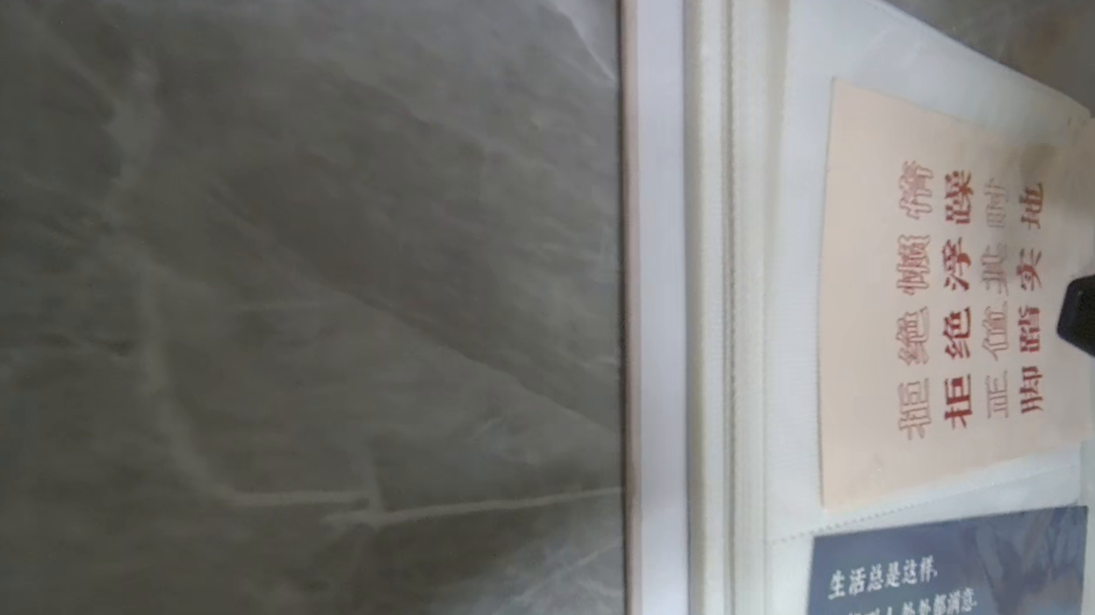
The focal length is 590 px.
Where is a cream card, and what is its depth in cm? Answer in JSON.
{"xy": [954, 379], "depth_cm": 16.4}
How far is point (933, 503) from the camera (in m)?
0.164
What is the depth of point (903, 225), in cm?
15.4
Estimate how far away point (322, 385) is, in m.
0.095
